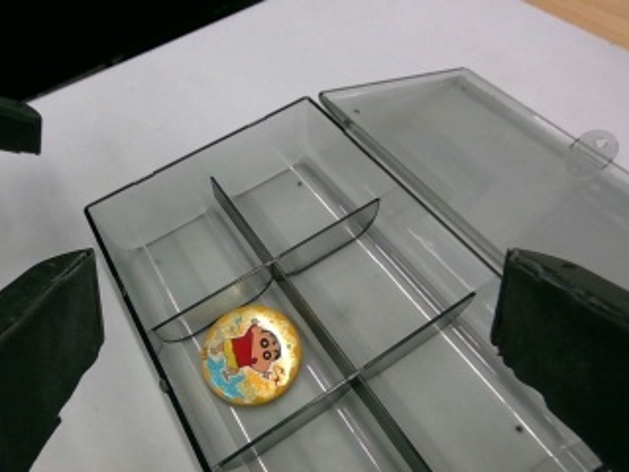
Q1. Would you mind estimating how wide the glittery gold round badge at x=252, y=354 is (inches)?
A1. 1.7 inches

